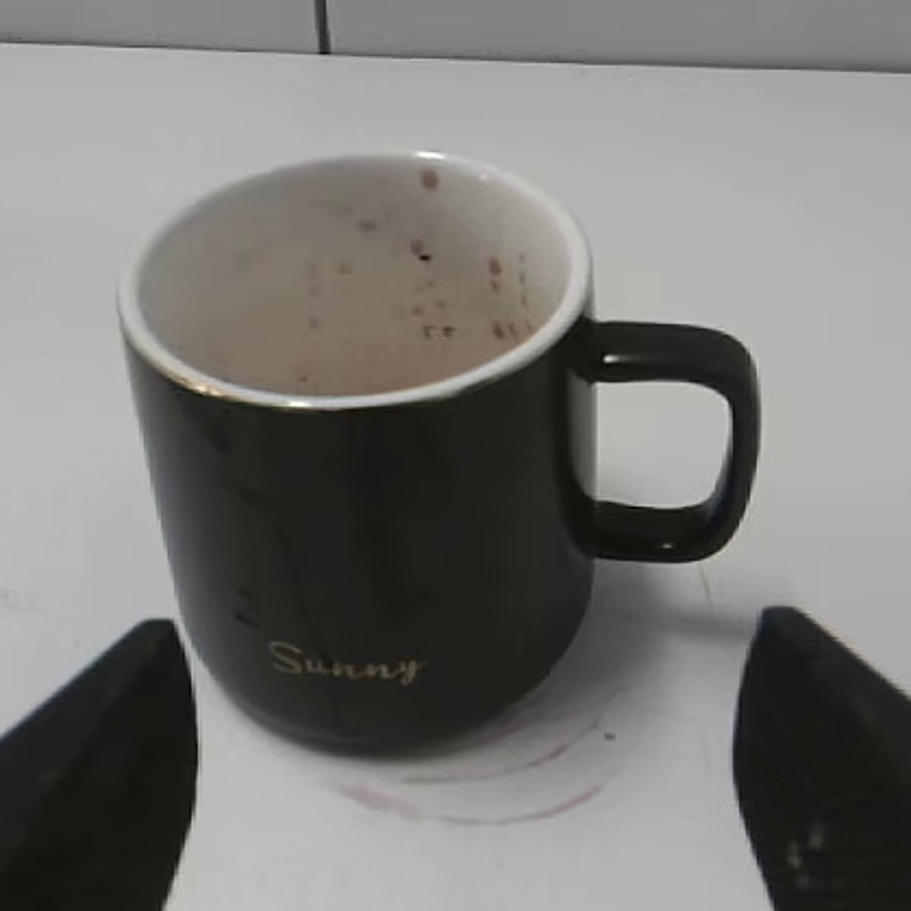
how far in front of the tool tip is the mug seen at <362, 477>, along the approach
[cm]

4.8 cm

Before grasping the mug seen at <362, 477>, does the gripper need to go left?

yes

